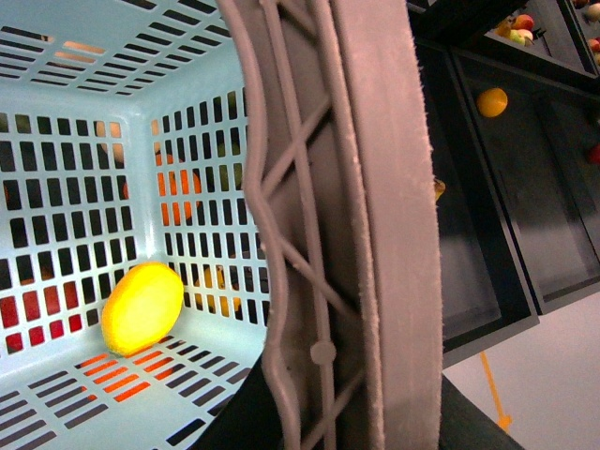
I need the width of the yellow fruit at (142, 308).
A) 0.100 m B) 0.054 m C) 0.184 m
B

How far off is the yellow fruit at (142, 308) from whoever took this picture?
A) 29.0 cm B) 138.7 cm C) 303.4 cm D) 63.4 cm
A

